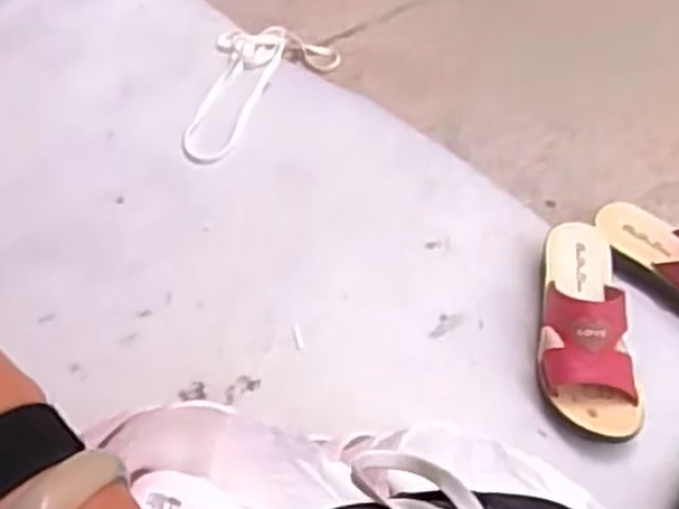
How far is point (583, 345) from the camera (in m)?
0.797
